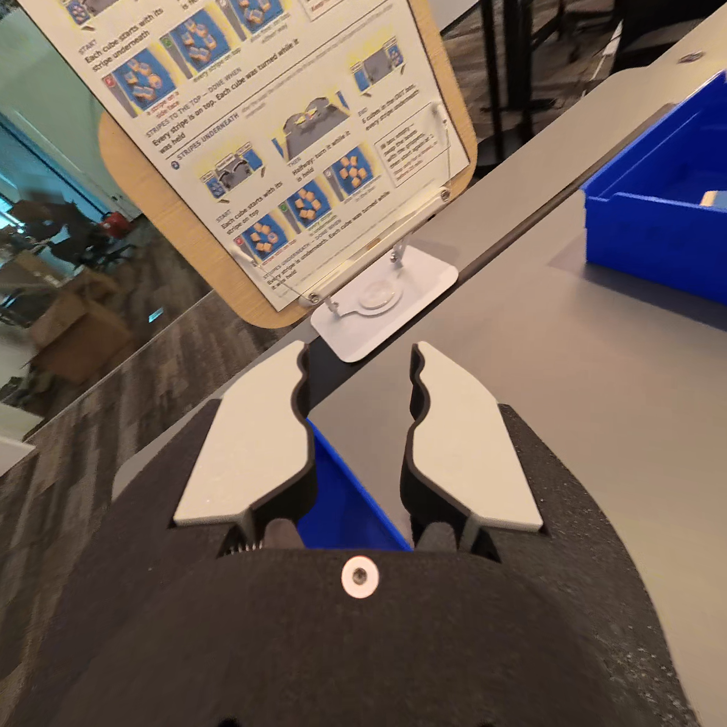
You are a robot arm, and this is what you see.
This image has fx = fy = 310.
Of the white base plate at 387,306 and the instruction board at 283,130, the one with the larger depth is the white base plate.
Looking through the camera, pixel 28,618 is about 141 centimetres away.
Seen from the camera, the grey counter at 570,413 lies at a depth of 30 centimetres.
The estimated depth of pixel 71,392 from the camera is 267 centimetres.
